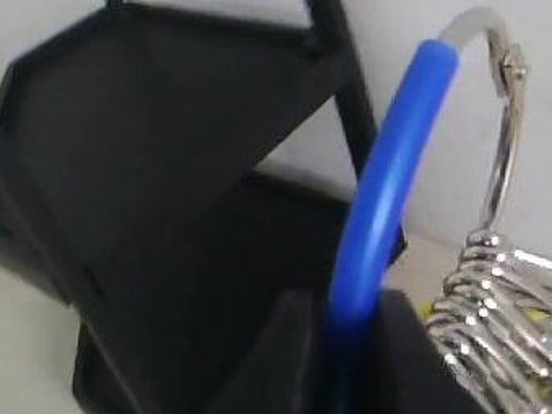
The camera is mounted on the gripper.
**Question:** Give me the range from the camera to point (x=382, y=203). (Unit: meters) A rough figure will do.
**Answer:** 0.10 m.

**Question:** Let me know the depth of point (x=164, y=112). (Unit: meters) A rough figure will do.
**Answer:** 0.48 m.

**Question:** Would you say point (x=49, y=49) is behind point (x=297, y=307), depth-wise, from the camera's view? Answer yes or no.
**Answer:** Yes.

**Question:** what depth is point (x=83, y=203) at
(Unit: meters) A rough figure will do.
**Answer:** 0.42 m.

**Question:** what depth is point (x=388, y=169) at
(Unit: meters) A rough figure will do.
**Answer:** 0.10 m.

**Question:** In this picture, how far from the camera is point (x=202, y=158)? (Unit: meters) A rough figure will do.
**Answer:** 0.42 m.

